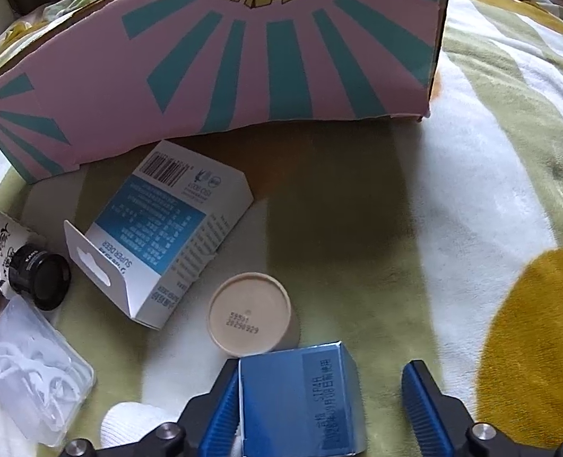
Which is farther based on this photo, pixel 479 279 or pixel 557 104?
pixel 557 104

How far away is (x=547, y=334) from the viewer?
97 mm

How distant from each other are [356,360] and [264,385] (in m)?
0.043

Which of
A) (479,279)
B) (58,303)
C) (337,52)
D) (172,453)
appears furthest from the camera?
(58,303)

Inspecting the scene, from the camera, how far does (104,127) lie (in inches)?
7.02

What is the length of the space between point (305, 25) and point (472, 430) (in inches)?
6.69

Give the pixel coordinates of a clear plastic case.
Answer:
[36,369]

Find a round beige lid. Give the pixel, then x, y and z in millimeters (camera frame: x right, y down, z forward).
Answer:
(249, 313), at (-13, 32, 121)

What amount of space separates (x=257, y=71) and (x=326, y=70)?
0.113ft

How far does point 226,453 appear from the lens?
7.9 centimetres

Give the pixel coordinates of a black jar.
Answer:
(42,276)

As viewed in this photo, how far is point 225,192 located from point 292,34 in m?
0.084

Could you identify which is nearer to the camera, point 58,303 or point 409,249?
point 409,249

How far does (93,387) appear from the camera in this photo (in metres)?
0.132

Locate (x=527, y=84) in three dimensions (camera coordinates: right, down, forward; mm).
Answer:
(200, -138, 201)

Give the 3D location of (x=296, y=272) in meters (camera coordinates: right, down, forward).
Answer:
(0.007, 0.020, 0.149)

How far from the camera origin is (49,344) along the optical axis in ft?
0.468

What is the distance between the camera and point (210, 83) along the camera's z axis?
16.0 cm

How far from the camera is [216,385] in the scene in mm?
97

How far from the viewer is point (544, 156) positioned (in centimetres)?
14.3

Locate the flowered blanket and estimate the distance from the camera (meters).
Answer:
(562,189), 0.129 meters

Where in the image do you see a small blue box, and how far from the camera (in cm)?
[302, 401], 9.0 cm
